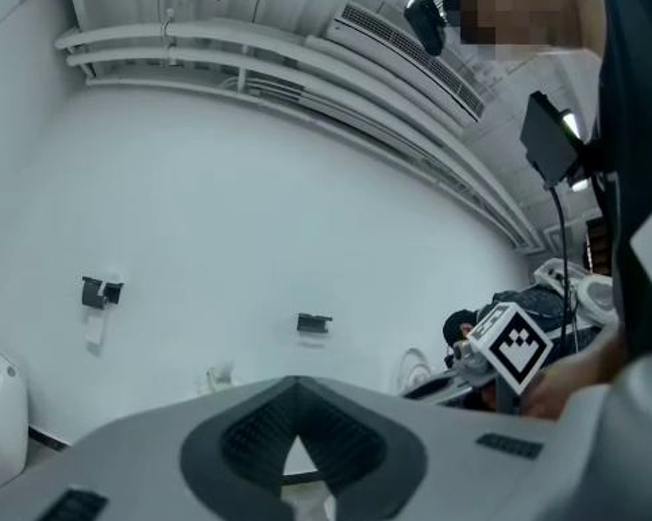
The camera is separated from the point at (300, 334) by 1.09 meters.
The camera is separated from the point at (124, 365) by 0.64 meters.
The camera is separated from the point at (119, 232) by 0.76 meters.
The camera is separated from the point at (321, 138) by 1.53 meters.
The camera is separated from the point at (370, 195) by 1.60 meters.
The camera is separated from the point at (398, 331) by 1.41 meters.
